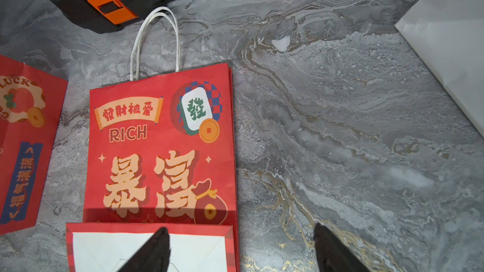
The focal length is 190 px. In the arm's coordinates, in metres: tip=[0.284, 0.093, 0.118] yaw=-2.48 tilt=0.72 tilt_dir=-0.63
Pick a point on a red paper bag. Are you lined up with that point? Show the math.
Red paper bag: at (24, 95)
Where the gripper would land if lowered vertically: (269, 206)
Offset right in the picture ≈ -0.326 m
Offset up in the picture ≈ 0.126 m
Picture right, in the arm's axes = (cos(yaw), sin(yaw)) = (cos(-2.48), sin(-2.48)) = (-0.789, -0.614)
Picture up, in the arm's axes = (-sin(yaw), cos(yaw)) = (0.614, -0.789)
Move = offset right * picture right + offset up * picture up = -0.326 * (-0.789, -0.614) + 0.126 * (0.614, -0.789) = (0.335, 0.101) m
Target = tip + move = (0.284, 0.093) + (0.335, 0.101) = (0.619, 0.194) m
Distance to move = sqrt(0.335^2 + 0.101^2) = 0.350 m
Lined up (within 0.02 m)? 0.350 >= 0.02, so no
